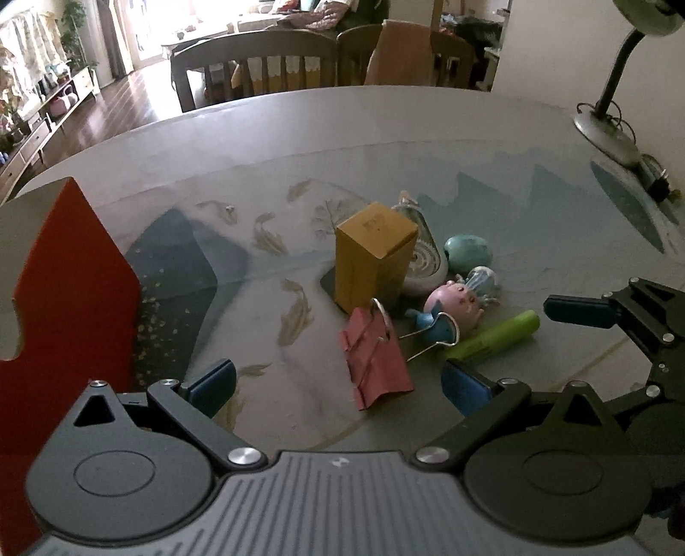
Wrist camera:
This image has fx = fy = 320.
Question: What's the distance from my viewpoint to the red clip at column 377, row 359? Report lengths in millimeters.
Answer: 158 mm

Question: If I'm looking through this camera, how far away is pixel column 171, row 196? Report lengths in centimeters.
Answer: 27.0 cm

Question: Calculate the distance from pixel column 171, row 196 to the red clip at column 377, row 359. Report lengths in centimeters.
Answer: 24.5 cm

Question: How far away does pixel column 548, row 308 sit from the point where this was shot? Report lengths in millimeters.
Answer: 177 mm

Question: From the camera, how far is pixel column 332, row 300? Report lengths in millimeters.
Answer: 211 mm

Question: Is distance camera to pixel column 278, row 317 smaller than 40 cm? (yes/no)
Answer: yes

